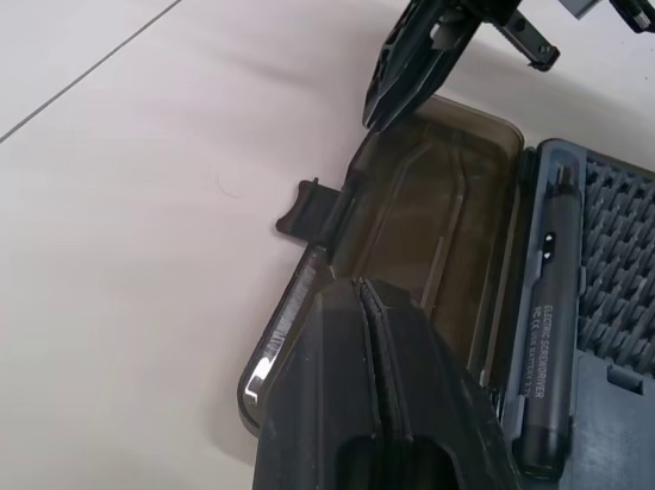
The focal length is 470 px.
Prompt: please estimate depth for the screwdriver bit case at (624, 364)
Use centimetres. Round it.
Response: 19 centimetres.

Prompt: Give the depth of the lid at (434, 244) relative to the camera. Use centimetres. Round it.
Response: 22 centimetres.

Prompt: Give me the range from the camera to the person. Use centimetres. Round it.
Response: There isn't a person in this view.

